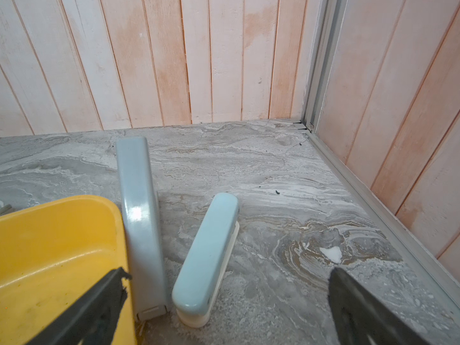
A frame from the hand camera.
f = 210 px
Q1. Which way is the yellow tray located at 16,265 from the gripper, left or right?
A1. left

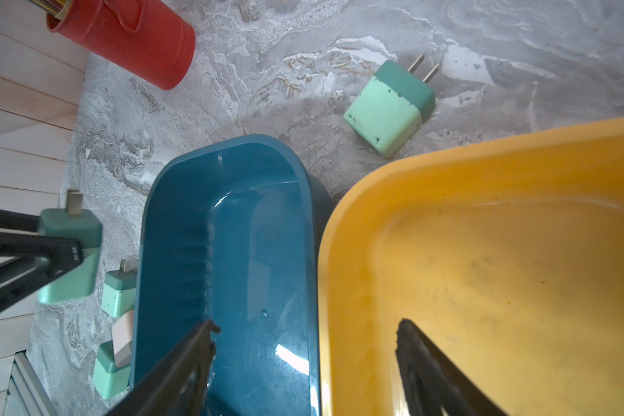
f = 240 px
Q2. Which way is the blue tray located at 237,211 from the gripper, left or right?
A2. left

